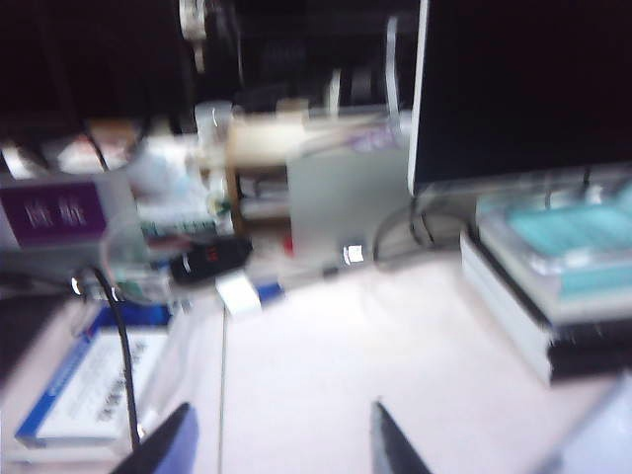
Please give distance of the spot at (242, 456) from the spot at (319, 38). In millimeters, please. Roughly is fine. Tell me briefly.

Around 563 mm, point to point.

Tell me the distance between the camera and the spot at (347, 184). In millimeters, please. Roughly is fine. Tell me briefly.

The spot at (347, 184) sits about 594 mm away.

Estimate depth: the spot at (48, 418). In millimeters, please. Roughly is fine. Tell me briefly.

The spot at (48, 418) sits about 392 mm away.

Which has the larger distance to the camera, the spot at (319, 38) or the spot at (242, 456)? Tell me briefly.

The spot at (319, 38) lies farther out.

How much is the distance from the spot at (587, 156) to the spot at (347, 184) in millimeters? Roughly is fine. Tell me briefly.

It comes to 273 mm.

Distance from camera to the spot at (22, 369): does it exceed 240 mm?

Yes

How far does the spot at (62, 99) sit from the spot at (22, 369) in millimeters? Roughly is fine. Tell me briefly.

That's roughly 311 mm.

camera to the spot at (62, 99) distance pls
In millimeters, please. Roughly is fine. Tell me briefly.

Its depth is about 536 mm.

